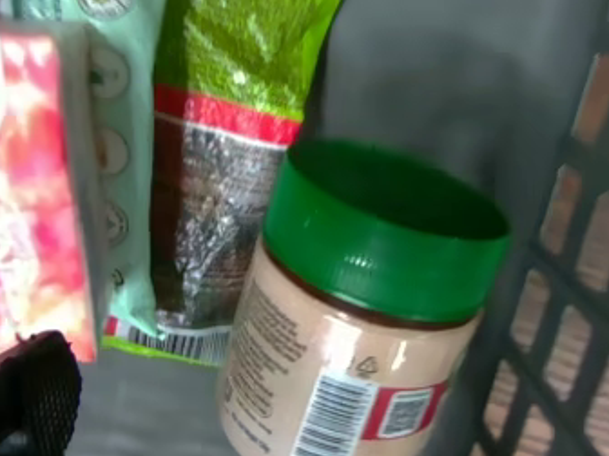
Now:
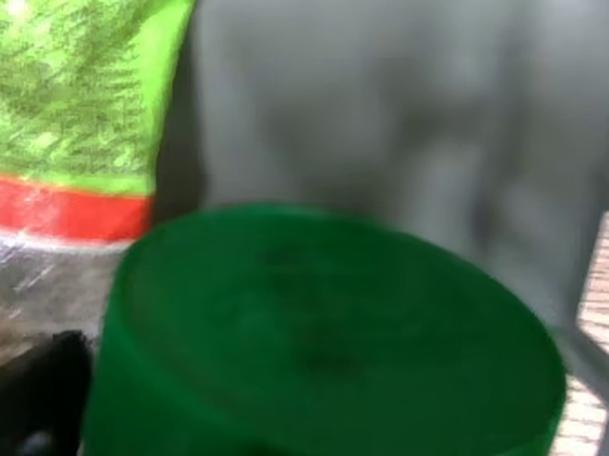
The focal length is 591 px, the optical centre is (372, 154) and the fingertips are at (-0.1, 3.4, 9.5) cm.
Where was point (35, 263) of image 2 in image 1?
[242, 150]
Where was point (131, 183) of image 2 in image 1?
[293, 114]
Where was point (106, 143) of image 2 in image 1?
[285, 92]
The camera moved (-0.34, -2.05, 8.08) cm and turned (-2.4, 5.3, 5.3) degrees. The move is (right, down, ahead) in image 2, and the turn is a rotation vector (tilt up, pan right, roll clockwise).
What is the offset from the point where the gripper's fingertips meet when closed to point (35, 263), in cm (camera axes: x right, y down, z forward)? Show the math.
Match in image 1: (242, 150)
Lens distortion: small
Corrected for the turn = (242, 150) rotated by (2.4, -5.3, -5.3) degrees = (182, 140)
Shift in x = 182 - 35 = 147 px
Pixels from centre = 182 - 372 = -190 px
Depth = (focal length * move right - pixels from centre * move ahead) / shift = (591 * (-0.34) - (-190) * 8.08) / 147 = (-200.94 - (-1535.2)) / 147 = 1334.26 / 147 = 9.1 cm
Right of the camera = (x - centre x) * depth / focal length = (35 - 372) * 9.1 / 591 = -5.2 cm
Down from the camera = (y - centre y) * depth / focal length = (263 - 154) * 9.1 / 591 = 1.7 cm
Offset = (right, down, depth) - fingertips = (-5.2, 1.7, 9.1) - (-0.1, 3.4, 9.5) = (-5.1, -1.7, -0.4) cm
Would closing now pinch that exact spot? no
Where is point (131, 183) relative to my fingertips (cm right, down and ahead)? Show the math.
Match in image 1: (293, 114)
Lens distortion: small
Corrected for the turn = (293, 114) rotated by (2.4, -5.3, -5.3) degrees = (232, 98)
Shift in x = 232 - 131 = 101 px
Pixels from centre = 232 - 372 = -140 px
Depth = (focal length * move right - pixels from centre * move ahead) / shift = (591 * (-0.34) - (-140) * 8.08) / 101 = (-200.94 - (-1131.2)) / 101 = 930.26 / 101 = 9.2 cm
Right of the camera = (x - centre x) * depth / focal length = (131 - 372) * 9.2 / 591 = -3.8 cm
Down from the camera = (y - centre y) * depth / focal length = (183 - 154) * 9.2 / 591 = 0.5 cm
Offset = (right, down, depth) - fingertips = (-3.8, 0.5, 9.2) - (-0.1, 3.4, 9.5) = (-3.7, -2.9, -0.3) cm
Would closing now pinch that exact spot? no
